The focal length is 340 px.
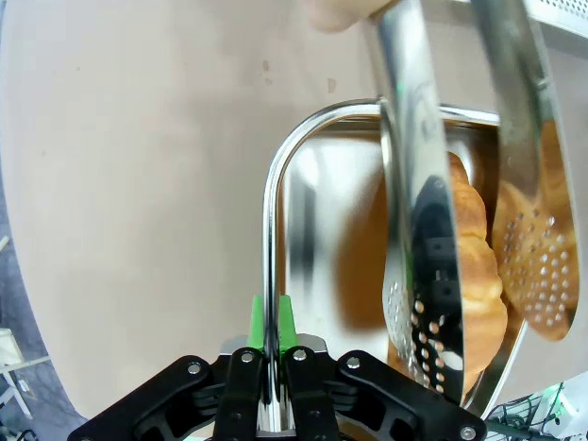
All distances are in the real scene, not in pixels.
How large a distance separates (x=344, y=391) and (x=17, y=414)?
2.760 meters

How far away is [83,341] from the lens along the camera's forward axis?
344mm

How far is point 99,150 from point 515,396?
2.014 ft

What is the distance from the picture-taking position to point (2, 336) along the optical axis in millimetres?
1216

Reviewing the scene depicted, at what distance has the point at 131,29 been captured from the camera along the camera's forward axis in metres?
0.266

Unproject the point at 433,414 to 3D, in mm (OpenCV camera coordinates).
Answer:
(39, 53, 79)

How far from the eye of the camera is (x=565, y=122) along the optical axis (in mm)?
289

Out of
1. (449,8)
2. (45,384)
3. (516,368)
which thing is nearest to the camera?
(449,8)

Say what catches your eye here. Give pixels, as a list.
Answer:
- steel tin (316, 197)

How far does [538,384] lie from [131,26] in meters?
0.683

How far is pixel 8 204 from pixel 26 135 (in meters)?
0.088

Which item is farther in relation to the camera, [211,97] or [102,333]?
[102,333]

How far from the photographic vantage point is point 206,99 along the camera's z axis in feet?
0.937

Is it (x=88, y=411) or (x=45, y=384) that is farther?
(x=45, y=384)

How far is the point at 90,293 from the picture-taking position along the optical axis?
12.94 inches

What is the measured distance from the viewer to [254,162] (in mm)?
299

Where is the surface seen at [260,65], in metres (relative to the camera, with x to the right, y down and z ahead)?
(-0.028, -0.136, 0.279)

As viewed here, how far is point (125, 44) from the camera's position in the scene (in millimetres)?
270
